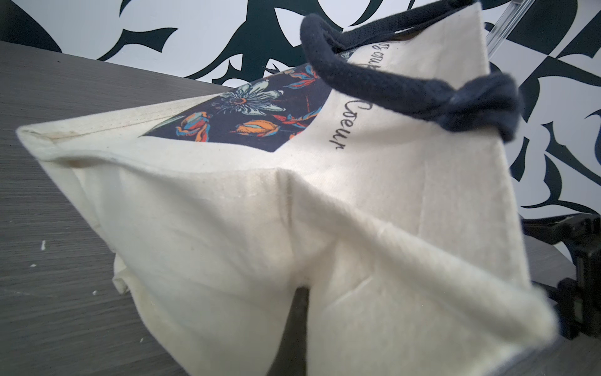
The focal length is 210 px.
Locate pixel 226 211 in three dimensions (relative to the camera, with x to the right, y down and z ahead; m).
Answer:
(-0.035, 0.013, 0.092)

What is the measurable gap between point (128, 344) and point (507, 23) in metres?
1.02

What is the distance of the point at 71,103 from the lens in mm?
312

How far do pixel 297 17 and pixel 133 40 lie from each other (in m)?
0.34

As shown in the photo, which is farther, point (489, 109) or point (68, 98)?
point (68, 98)

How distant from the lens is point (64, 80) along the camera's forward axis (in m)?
0.34

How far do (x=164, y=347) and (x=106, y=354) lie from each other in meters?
0.04

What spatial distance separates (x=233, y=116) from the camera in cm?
16.0

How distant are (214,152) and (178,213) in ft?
0.11

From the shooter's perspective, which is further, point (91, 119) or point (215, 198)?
point (91, 119)

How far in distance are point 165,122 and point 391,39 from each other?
0.659 ft

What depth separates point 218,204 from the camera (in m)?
0.09

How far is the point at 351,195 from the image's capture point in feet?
0.27

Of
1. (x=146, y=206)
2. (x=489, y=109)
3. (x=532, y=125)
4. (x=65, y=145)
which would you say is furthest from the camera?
(x=532, y=125)

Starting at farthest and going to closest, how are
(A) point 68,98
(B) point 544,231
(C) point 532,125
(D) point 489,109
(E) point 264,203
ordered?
(C) point 532,125, (A) point 68,98, (B) point 544,231, (E) point 264,203, (D) point 489,109

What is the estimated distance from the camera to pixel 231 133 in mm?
138

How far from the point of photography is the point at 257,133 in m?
0.14

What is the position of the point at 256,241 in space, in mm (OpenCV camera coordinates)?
(-22, 25, 92)

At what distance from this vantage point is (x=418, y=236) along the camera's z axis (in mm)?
62

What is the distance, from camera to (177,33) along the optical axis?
1.429ft

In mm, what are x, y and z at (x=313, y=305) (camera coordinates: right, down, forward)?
(3, 42, 76)

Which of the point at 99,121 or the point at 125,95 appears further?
the point at 125,95

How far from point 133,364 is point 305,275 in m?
0.18
